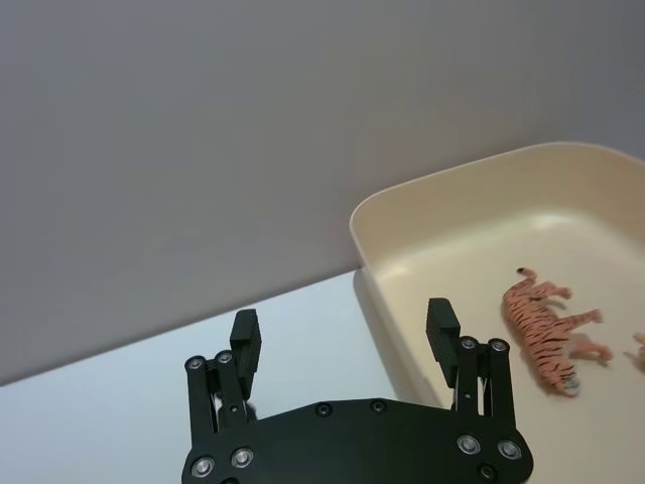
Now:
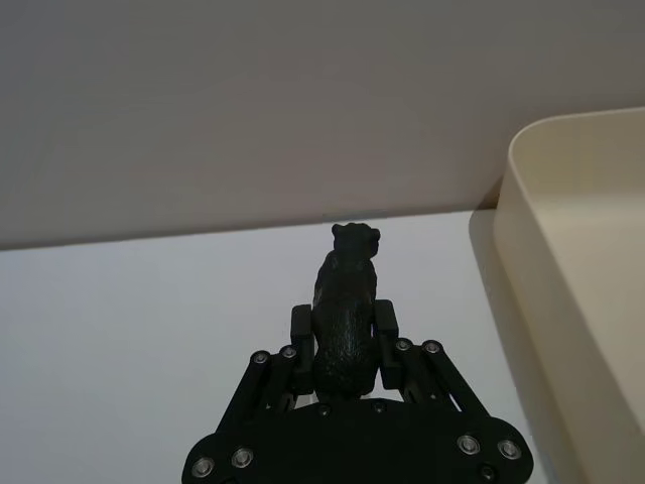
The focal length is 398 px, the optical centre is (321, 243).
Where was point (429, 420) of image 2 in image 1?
on the gripper
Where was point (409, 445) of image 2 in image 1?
on the gripper
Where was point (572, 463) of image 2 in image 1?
hidden
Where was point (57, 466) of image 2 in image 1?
out of view
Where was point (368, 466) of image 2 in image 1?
on the gripper
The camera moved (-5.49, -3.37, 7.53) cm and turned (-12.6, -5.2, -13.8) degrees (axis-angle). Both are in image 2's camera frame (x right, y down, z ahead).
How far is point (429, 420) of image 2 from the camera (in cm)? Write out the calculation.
In image 1: it moves with the camera, so can't triangulate
Estimated depth ≈ 11.9 cm
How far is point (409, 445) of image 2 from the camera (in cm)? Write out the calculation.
In image 1: it moves with the camera, so can't triangulate
Estimated depth ≈ 11.3 cm
